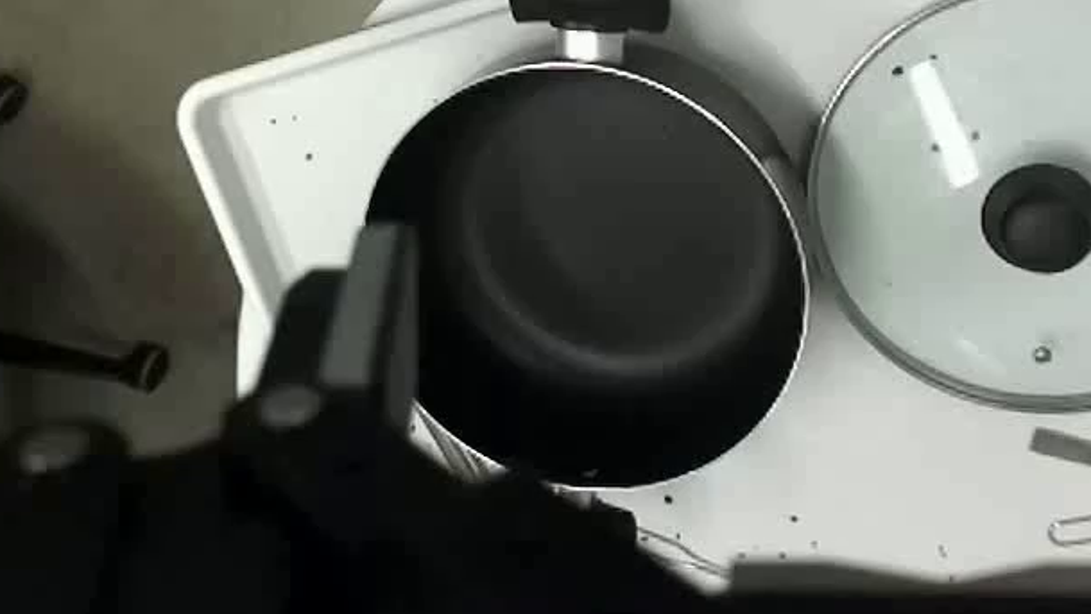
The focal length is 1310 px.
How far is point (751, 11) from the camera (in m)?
0.737
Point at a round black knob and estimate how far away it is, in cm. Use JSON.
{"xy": [1041, 208], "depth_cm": 65.7}
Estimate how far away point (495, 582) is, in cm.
8.8
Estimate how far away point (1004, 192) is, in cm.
67.5
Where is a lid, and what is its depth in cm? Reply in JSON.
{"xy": [1057, 122], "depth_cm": 70.8}
